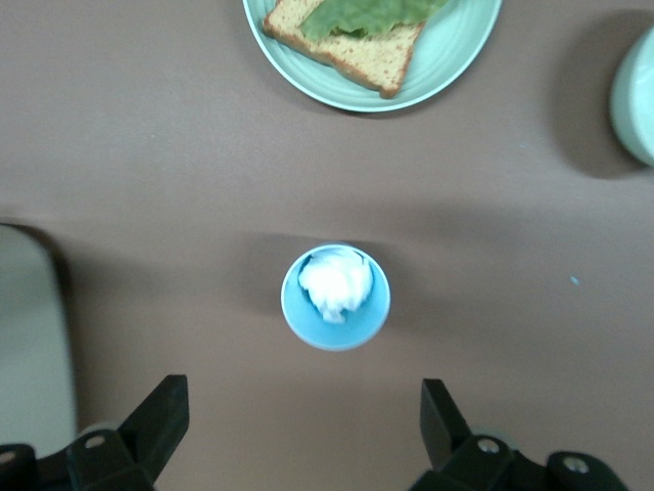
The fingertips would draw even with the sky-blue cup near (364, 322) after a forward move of 14.0 cm.
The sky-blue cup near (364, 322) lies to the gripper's right.
